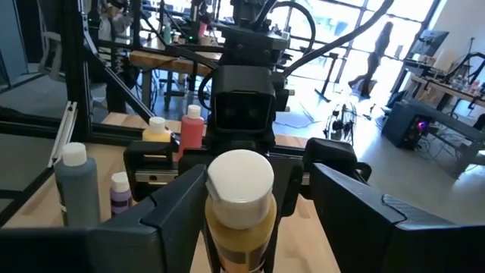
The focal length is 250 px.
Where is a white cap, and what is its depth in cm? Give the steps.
Pixel: (239, 171)
Edge pixels: (233, 228), (244, 149)
Apparent size = sqrt((244 - 233)**2 + (228 - 149)**2) = 80 px
True size ~ 3.2 cm
Distance from the camera = focal length * true size / apparent size = 250 * 3.2 / 80 = 10.0 cm
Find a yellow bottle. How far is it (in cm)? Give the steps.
Pixel: (157, 133)
Edge pixels: (146, 128), (168, 130)
Apparent size = sqrt((168 - 146)**2 + (130 - 128)**2) = 22 px
True size ~ 3.8 cm
Distance from the camera = focal length * true size / apparent size = 250 * 3.8 / 22 = 43.2 cm
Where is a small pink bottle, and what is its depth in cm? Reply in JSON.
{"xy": [192, 121], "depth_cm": 52.4}
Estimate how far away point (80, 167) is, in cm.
32.3
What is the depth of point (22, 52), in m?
2.75
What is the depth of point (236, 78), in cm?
18.6
